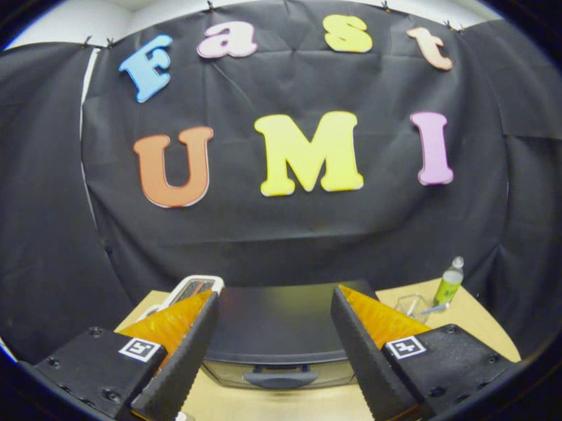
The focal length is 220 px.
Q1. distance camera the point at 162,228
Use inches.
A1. ~27.6 inches.

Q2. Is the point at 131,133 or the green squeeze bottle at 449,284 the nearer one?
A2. The green squeeze bottle at 449,284.

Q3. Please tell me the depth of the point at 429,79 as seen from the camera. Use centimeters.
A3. ~55.5 centimeters.

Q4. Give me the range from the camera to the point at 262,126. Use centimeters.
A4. ~65.9 centimeters.

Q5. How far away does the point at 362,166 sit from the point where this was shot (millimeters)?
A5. ~674 millimeters.

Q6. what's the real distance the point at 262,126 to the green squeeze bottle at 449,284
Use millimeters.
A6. ~744 millimeters.

